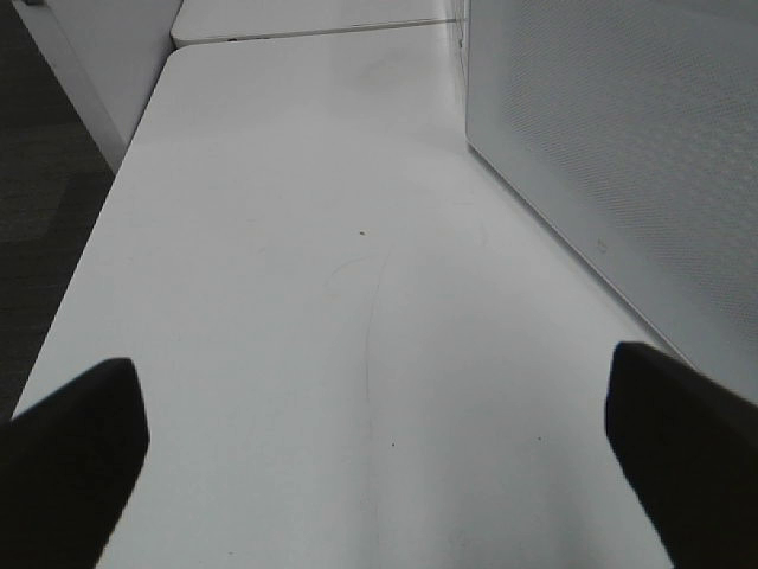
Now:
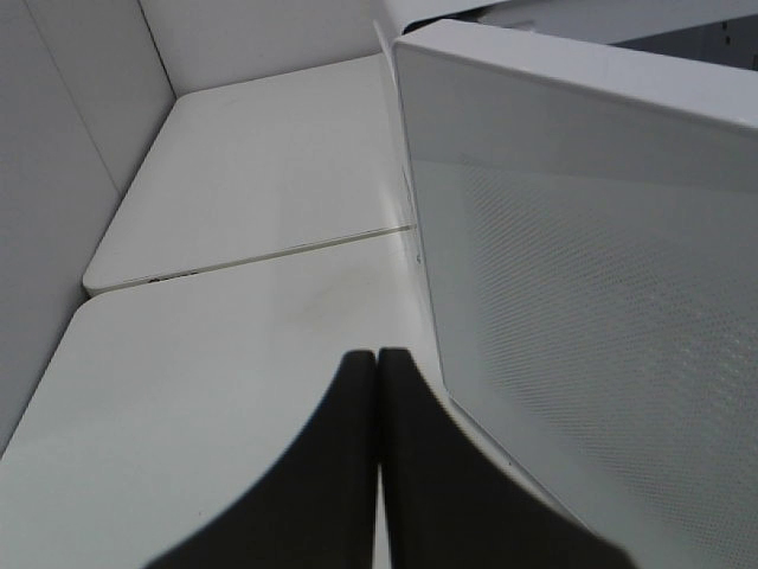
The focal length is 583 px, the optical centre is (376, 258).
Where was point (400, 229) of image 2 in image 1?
[447, 21]
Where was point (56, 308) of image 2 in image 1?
[154, 51]
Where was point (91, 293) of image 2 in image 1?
[178, 44]
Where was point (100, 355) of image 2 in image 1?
[192, 92]
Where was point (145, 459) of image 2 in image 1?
[236, 165]
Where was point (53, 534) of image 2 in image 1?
[173, 202]
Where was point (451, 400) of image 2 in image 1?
[468, 150]
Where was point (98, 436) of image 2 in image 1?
[199, 147]
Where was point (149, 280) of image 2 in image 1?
[228, 39]
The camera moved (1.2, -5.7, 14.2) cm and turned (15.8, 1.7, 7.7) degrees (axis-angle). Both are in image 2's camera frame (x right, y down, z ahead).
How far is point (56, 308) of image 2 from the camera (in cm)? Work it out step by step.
In image 1: (154, 51)
Lens distortion: small
Without the rotation = (154, 51) rotated by (-15.8, -1.7, -7.7) degrees = (131, 249)
Shift in x = 131 − 56 = 75 px
Pixels from centre = 131 − 376 = -245 px
Depth = (focal length × move right − pixels from centre × move ahead) / shift = (583 × 1.2 − (-245) × 14.2) / 75 = (699.6 − (-3479)) / 75 = 4178.6 / 75 = 55.7 cm
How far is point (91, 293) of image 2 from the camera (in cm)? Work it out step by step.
In image 1: (178, 44)
Lens distortion: small
Without the rotation = (178, 44) rotated by (-15.8, -1.7, -7.7) degrees = (154, 240)
Shift in x = 154 − 91 = 63 px
Pixels from centre = 154 − 376 = -222 px
Depth = (focal length × move right − pixels from centre × move ahead) / shift = (583 × 1.2 − (-222) × 14.2) / 63 = (699.6 − (-3152.4)) / 63 = 3852 / 63 = 61.1 cm
